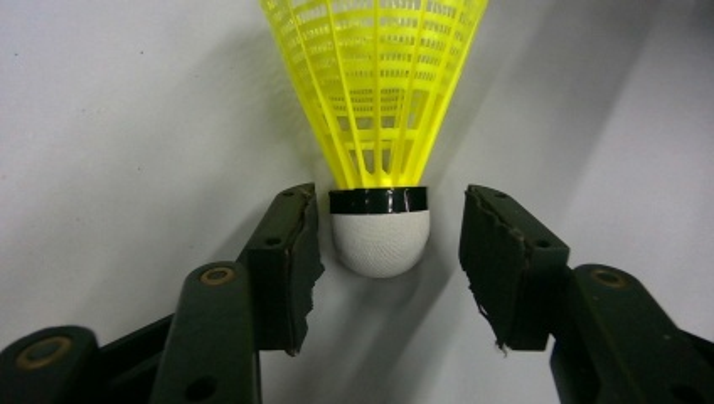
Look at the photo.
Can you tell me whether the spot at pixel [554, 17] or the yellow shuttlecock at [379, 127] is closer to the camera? Should be the yellow shuttlecock at [379, 127].
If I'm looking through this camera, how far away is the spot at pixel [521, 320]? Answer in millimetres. Roughly 72mm.
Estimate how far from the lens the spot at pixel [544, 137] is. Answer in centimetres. The camera is 13.3cm from the spot at pixel [544, 137].
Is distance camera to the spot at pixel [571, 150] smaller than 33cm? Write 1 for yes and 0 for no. 1
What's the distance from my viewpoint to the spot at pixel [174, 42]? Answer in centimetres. That's 11.7cm.
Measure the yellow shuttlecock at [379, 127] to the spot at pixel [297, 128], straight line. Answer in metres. That's roughly 0.042m.
